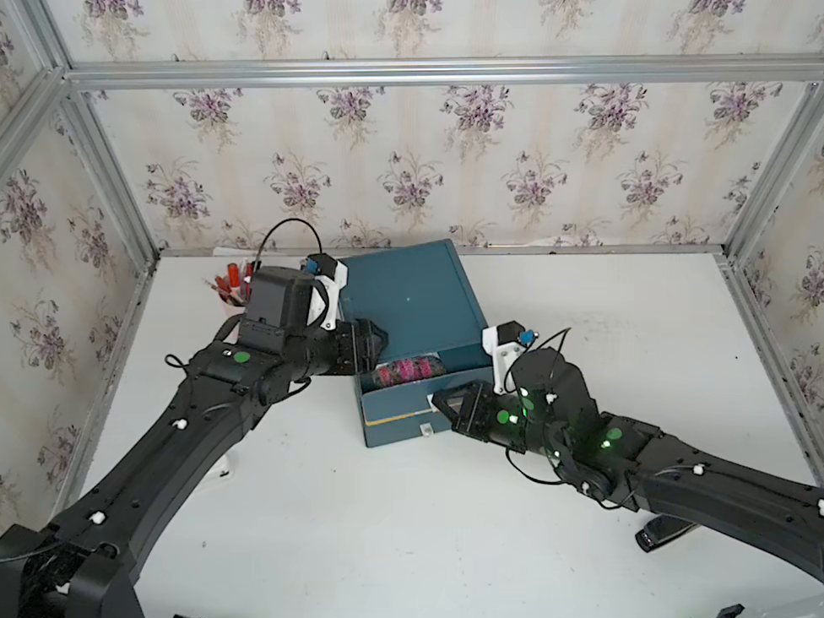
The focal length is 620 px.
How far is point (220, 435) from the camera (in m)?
0.534
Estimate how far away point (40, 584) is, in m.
0.451
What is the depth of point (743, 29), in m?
0.949
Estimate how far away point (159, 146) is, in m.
1.073
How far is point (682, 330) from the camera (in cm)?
110.5
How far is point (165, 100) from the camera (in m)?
1.008
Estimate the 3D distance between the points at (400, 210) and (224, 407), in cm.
73.3
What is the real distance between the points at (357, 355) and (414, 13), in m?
0.542
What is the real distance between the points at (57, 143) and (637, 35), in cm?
92.5
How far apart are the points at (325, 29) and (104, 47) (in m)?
0.336
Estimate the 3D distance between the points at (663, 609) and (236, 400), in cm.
65.0
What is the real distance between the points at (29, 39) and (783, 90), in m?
1.165
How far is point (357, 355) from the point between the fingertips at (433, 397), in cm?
13.2
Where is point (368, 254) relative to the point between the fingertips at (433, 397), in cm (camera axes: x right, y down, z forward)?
-9.3, -19.4, 11.0
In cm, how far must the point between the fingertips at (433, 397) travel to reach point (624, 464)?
27.9
